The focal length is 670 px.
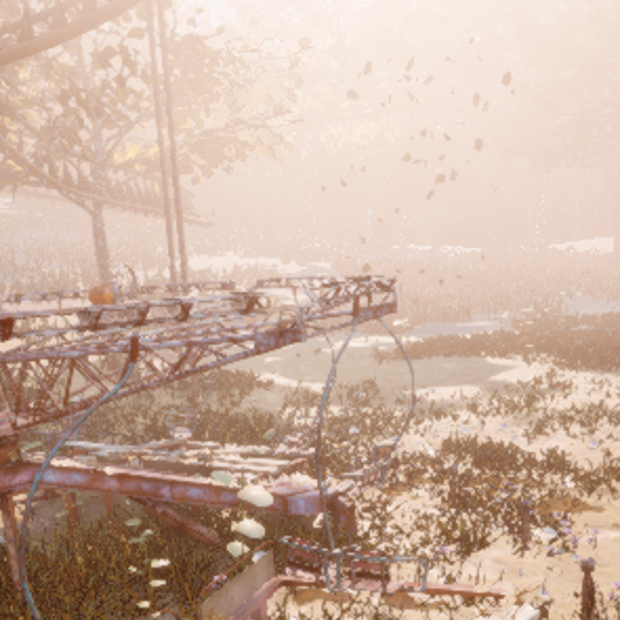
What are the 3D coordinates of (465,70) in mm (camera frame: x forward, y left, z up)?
(59406, -12210, 18425)

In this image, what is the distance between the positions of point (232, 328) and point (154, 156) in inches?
1176

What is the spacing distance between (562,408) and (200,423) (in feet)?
29.1

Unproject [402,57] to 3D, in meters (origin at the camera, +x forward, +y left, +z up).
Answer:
(57.86, -6.98, 18.99)

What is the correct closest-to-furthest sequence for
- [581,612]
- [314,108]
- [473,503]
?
[581,612] → [473,503] → [314,108]

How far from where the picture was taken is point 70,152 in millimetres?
29499

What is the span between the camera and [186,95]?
94.8 feet

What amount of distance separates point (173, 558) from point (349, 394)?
34.8 ft

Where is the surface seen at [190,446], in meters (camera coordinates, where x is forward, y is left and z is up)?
(13.76, 2.54, -2.92)

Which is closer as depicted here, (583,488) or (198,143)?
(583,488)

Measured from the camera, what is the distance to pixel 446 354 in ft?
82.0

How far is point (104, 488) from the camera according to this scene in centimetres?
858

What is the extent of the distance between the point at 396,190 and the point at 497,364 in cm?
5111

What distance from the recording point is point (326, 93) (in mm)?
55160

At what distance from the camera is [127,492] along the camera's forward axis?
8.76 m

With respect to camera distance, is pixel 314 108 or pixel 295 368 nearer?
pixel 295 368

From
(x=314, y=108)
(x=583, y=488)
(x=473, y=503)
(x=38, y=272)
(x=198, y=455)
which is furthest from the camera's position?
(x=314, y=108)

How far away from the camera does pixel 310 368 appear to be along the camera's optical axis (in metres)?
24.3

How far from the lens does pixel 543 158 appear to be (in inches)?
2371

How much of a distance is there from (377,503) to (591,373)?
11.3m

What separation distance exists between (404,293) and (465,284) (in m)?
5.60

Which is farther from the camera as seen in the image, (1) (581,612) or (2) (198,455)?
(2) (198,455)

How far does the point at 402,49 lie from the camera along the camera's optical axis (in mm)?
57397
